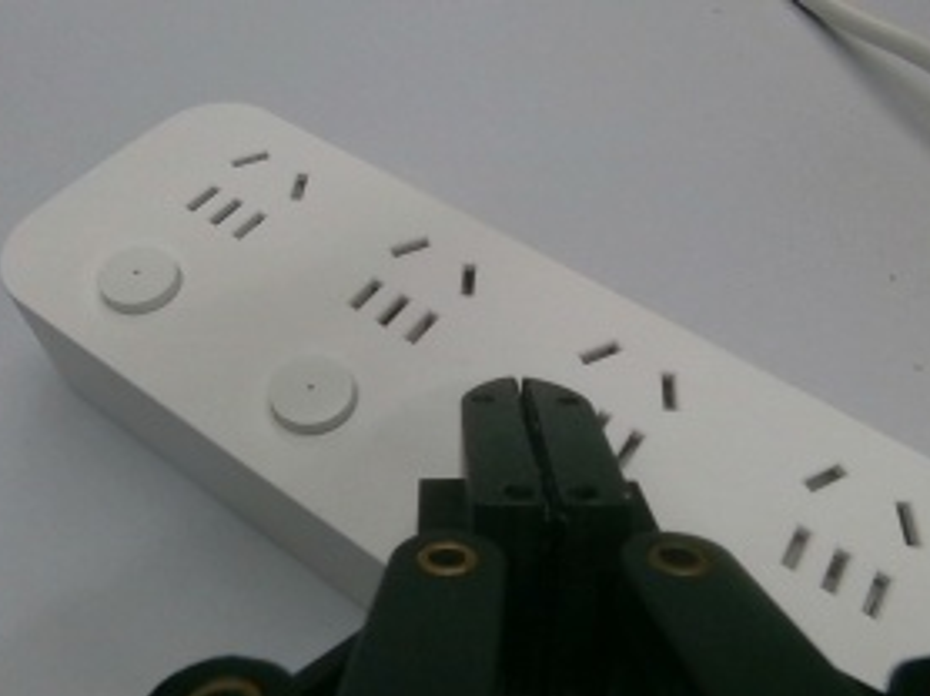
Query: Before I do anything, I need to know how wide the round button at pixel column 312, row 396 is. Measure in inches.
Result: 0.6 in
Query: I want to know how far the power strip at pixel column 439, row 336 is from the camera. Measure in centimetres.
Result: 13.0 cm
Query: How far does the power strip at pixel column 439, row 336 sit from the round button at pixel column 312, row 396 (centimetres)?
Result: 2.5 cm
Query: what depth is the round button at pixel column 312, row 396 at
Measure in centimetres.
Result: 12.1 cm
